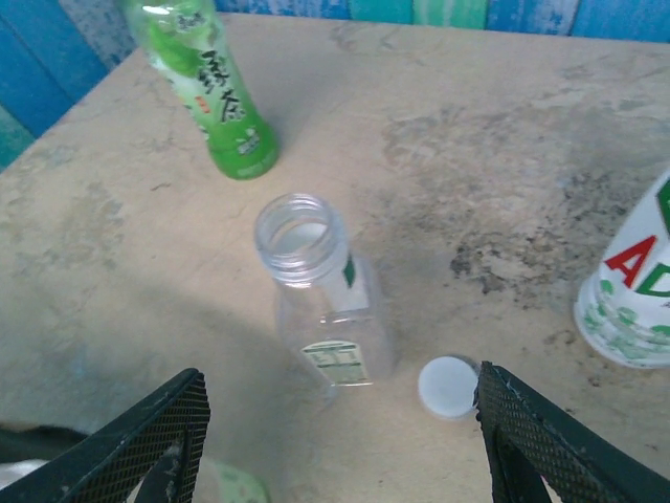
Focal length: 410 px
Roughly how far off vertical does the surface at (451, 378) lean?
81 deg
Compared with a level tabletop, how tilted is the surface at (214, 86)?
88 deg
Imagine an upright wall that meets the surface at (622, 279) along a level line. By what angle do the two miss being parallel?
3 deg
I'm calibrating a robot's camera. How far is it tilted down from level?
55 deg
